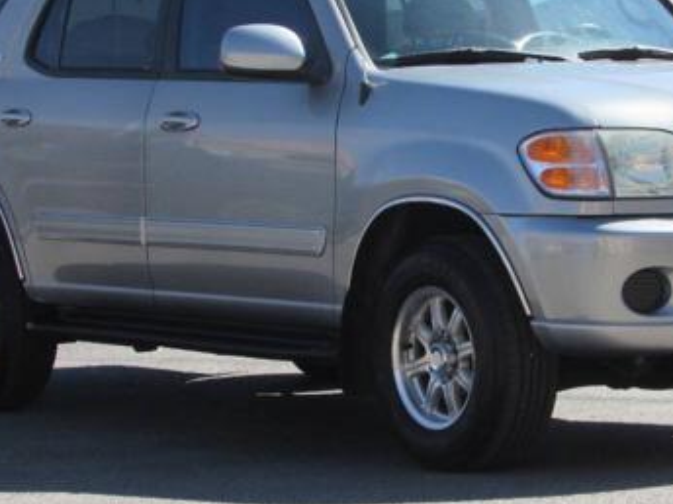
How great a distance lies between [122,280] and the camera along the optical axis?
9589 millimetres

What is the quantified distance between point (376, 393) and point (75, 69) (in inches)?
90.7

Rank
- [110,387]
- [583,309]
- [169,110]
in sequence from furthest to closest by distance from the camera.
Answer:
[110,387] > [169,110] > [583,309]

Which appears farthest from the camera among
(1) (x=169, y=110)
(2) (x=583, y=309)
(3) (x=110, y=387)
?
(3) (x=110, y=387)

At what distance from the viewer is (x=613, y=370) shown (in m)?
7.99

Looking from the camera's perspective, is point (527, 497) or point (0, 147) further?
point (0, 147)

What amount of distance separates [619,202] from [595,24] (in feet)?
5.25

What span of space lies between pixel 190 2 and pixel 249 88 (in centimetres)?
68

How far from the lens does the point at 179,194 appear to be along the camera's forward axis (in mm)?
9188

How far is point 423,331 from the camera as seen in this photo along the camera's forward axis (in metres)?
8.19

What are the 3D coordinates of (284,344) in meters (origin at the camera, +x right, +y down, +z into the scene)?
(-0.19, 0.35, 8.75)

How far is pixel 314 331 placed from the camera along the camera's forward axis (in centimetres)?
871

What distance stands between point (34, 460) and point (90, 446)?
1.32 ft

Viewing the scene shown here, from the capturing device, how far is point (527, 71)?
8.33 metres

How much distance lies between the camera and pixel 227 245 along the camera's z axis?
29.4 ft

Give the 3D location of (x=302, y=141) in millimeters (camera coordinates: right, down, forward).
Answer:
(-126, -407, 8620)

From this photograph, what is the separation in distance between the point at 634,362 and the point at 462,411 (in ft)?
2.01

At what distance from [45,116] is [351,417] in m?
1.82

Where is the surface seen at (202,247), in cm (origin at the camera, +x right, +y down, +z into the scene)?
(-52, -2, 909)

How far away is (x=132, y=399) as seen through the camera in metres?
11.0

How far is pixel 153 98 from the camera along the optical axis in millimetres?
9343
